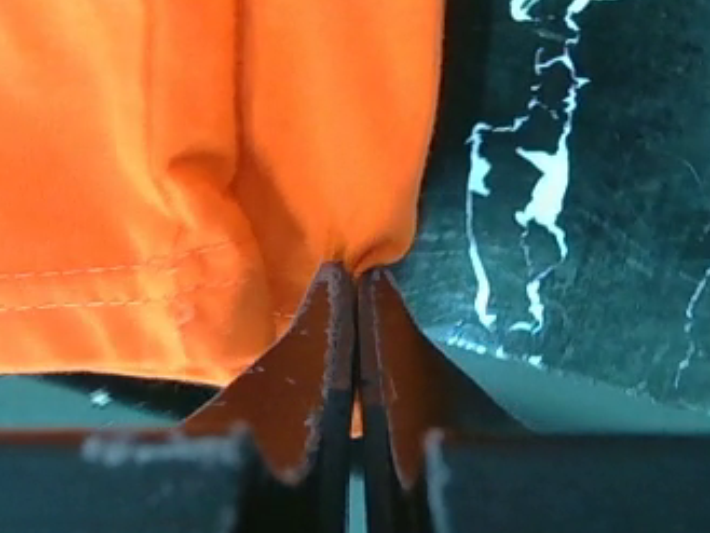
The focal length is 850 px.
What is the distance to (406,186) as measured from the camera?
0.14m

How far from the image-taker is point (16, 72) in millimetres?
139

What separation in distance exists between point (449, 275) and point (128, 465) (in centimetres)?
13.4

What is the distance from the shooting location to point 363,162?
0.440ft

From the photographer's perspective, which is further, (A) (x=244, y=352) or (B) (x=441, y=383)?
(A) (x=244, y=352)

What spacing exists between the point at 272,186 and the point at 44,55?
4.3cm

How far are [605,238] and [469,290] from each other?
0.03 metres

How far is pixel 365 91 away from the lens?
5.07 inches

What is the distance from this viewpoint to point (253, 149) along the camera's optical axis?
0.453 ft

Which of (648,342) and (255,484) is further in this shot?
(648,342)

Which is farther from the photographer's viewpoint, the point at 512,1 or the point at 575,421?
the point at 575,421

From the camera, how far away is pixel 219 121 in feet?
0.44

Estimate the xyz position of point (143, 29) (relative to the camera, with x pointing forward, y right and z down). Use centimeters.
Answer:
(12.6, -3.2, -3.6)

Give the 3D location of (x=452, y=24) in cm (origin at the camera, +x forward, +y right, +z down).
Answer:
(13.9, 1.6, -4.1)

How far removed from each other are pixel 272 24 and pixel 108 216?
0.04 meters

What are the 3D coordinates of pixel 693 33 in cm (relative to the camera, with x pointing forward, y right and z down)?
(13.1, 5.4, -3.7)

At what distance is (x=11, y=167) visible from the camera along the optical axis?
0.483 feet

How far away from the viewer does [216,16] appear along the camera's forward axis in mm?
127

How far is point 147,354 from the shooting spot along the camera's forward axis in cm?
15.4

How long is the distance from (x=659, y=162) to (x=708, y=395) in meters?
0.05

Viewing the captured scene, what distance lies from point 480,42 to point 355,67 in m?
0.03

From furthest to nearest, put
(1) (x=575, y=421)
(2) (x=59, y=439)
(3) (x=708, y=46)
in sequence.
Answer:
1. (1) (x=575, y=421)
2. (3) (x=708, y=46)
3. (2) (x=59, y=439)

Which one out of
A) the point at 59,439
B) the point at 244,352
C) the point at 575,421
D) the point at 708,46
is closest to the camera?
the point at 59,439
